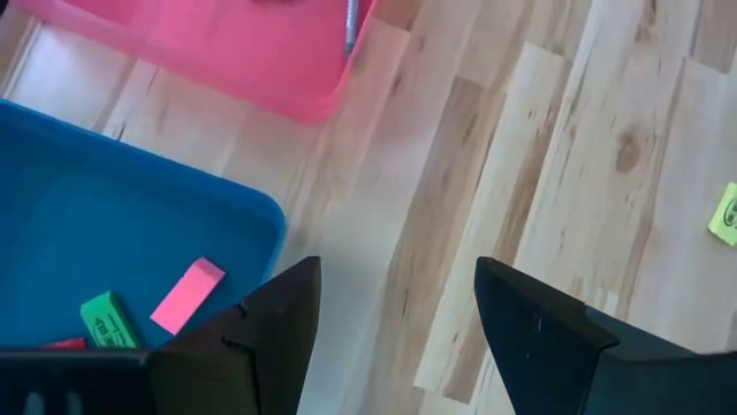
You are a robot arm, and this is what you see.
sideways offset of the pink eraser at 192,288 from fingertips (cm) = 13.0 left
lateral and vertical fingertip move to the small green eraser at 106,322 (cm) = 18.3 left; 9.5 down
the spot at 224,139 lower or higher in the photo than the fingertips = higher
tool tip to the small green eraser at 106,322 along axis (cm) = 10.4
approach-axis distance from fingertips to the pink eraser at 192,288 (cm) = 11.8
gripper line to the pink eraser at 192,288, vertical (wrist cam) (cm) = 7.8 down
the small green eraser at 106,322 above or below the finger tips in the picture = below
